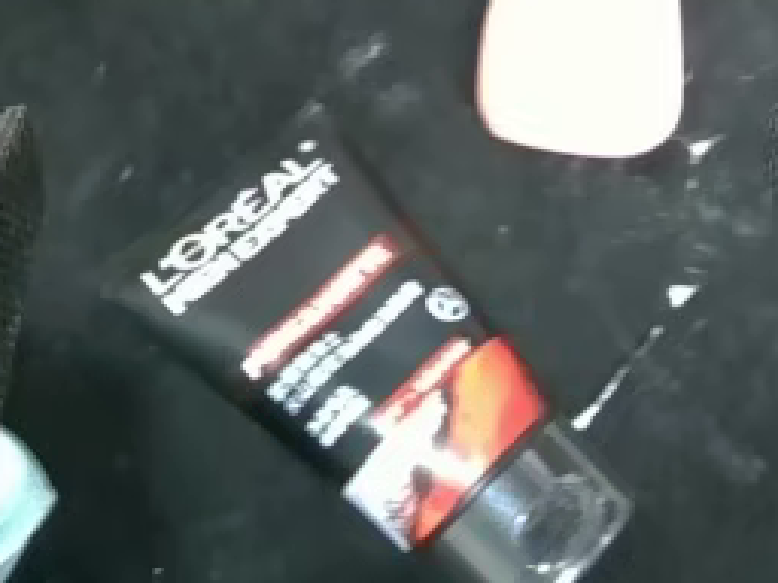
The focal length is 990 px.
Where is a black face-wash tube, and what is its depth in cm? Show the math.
Pixel: (293, 286)
Edge pixels: (304, 458), (479, 316)
Size in pixels = sqrt((479 - 304)**2 + (458 - 316)**2) = 225 px
True size ~ 5.1 cm
Distance from the camera = focal length * true size / size in pixels = 990 * 5.1 / 225 = 22.4 cm
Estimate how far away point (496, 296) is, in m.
0.266
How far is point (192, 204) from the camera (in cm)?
25.5
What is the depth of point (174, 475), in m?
0.236
